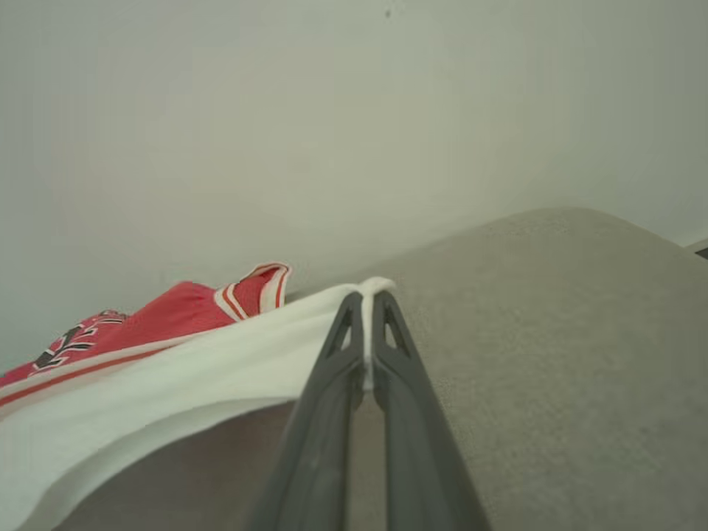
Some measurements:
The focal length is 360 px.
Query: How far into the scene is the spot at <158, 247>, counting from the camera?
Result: 492 mm.
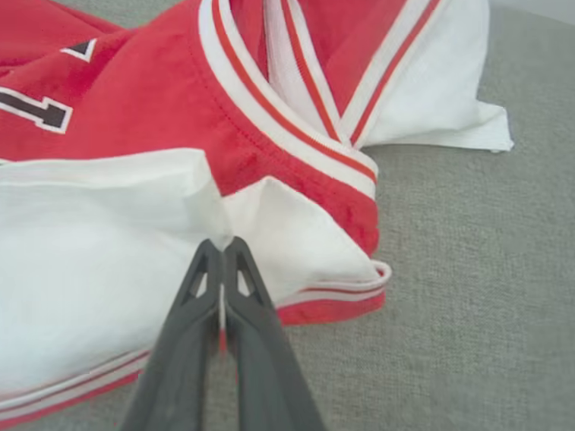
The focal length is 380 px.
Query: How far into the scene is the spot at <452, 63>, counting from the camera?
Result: 172 mm.
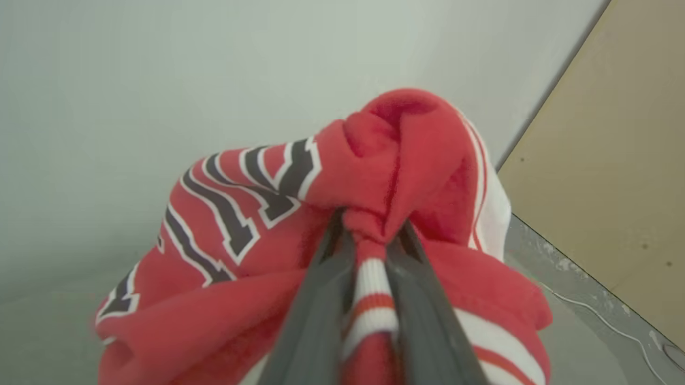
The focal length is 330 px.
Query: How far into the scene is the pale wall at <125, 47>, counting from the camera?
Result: 374 mm.
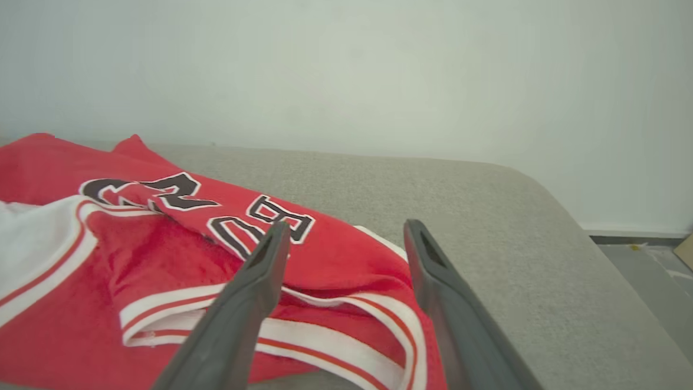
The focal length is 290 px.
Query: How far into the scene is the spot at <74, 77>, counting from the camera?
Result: 482 mm.
